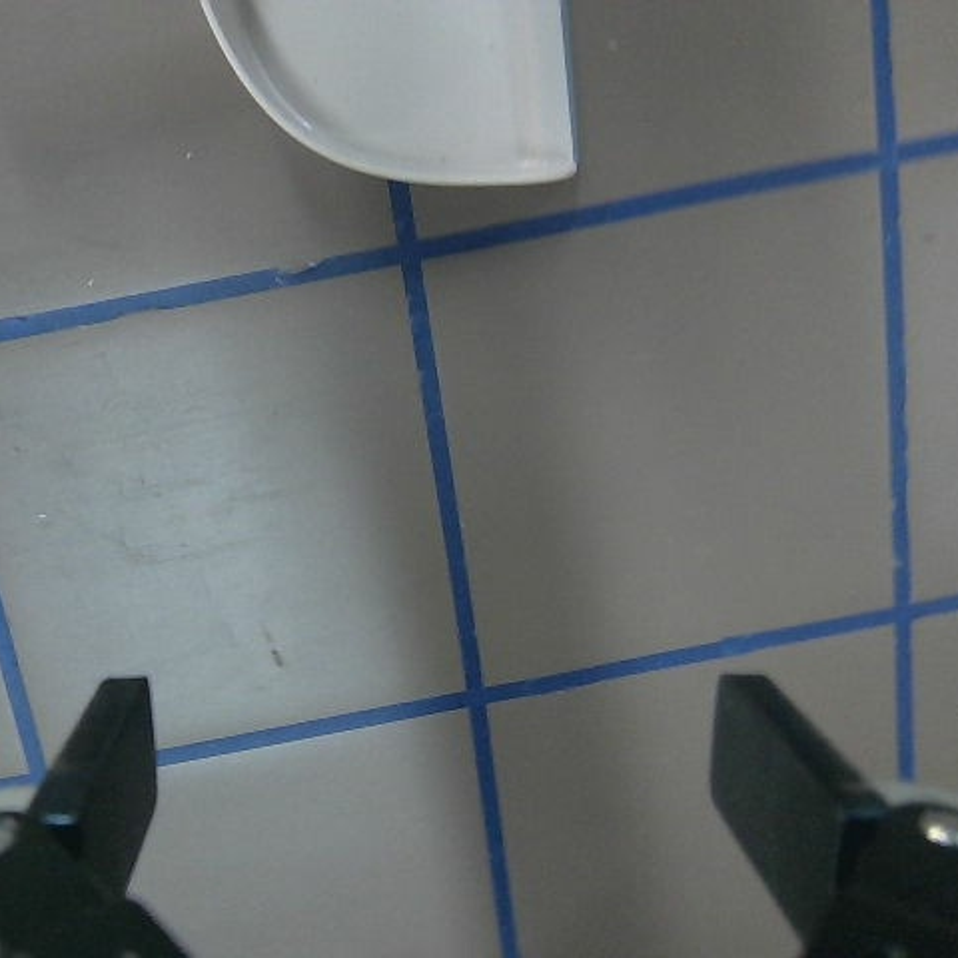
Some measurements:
### What up/down adjustment of the end effector, in its own frame, centers it on the white dustpan?
6.2 inches up

### In the approach direction, what's the distance between the fingertips and the white dustpan?
12.3 inches

